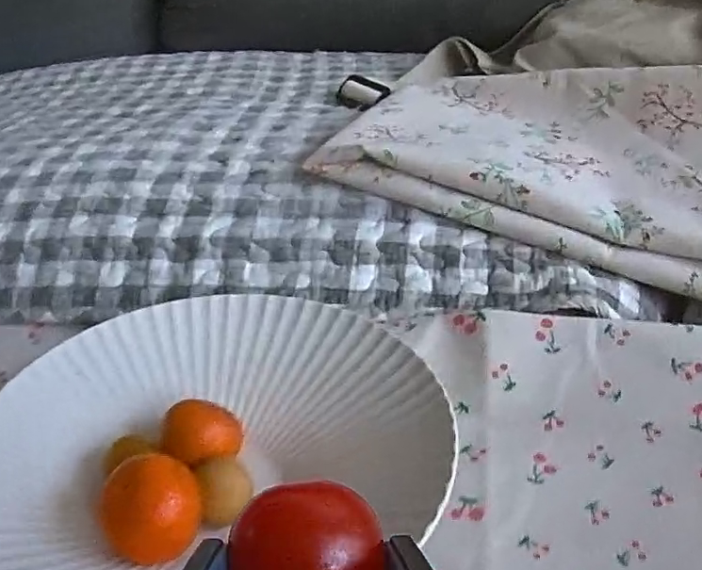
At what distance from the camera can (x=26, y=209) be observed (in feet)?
1.449

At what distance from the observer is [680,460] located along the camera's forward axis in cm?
28.7

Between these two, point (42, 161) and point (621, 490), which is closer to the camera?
point (621, 490)

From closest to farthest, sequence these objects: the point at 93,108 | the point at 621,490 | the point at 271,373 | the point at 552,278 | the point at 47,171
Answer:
the point at 621,490 < the point at 271,373 < the point at 552,278 < the point at 47,171 < the point at 93,108

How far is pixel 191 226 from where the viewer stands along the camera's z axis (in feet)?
1.384

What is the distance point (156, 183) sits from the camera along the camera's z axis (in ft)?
1.497

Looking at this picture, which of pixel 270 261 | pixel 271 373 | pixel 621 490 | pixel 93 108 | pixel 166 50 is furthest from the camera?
pixel 166 50

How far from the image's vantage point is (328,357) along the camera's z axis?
33.0 cm

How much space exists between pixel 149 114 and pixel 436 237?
1.056ft

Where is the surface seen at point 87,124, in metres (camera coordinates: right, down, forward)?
(-0.231, -0.148, 0.587)

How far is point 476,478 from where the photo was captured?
11.67 inches

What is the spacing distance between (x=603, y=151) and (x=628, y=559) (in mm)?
313

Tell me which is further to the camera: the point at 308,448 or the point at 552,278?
the point at 552,278

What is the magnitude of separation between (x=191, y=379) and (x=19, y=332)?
149 mm

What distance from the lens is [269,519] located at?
12.8 centimetres

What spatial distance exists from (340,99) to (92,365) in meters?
0.373

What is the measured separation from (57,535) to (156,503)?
0.053m

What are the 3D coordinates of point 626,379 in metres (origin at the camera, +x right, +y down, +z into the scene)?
(0.137, 0.044, 0.330)

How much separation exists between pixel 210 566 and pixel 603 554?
7.91 inches

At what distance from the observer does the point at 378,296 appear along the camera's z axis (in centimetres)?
38.2

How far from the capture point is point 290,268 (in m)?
0.398

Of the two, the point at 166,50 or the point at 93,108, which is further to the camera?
the point at 166,50

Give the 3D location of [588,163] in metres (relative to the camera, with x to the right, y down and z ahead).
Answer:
(0.163, -0.087, 0.464)
